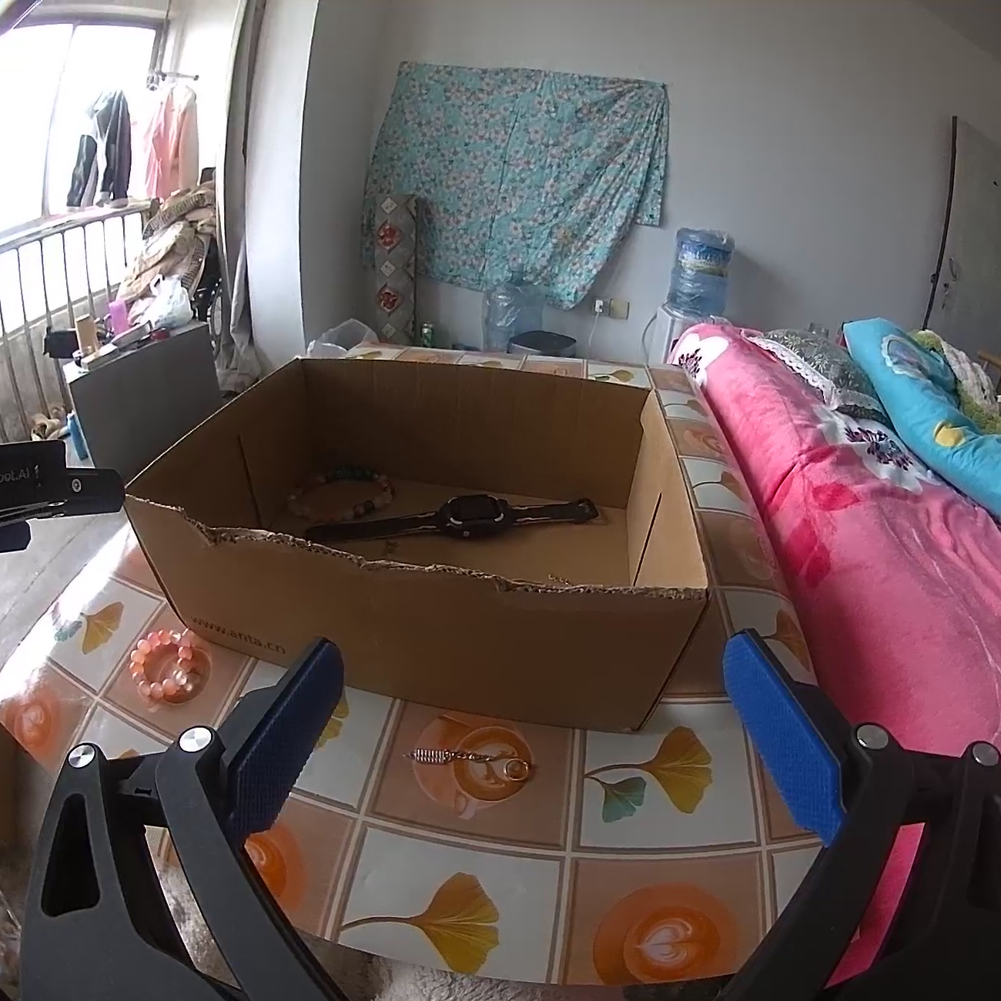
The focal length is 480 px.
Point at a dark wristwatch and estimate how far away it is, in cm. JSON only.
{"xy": [477, 516], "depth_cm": 35.5}
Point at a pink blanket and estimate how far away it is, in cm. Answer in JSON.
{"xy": [909, 554], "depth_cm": 31.8}
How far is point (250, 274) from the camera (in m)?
1.50
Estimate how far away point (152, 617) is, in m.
0.25
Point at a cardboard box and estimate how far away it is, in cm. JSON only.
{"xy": [550, 624], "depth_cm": 18.4}
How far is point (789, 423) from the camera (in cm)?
51.3
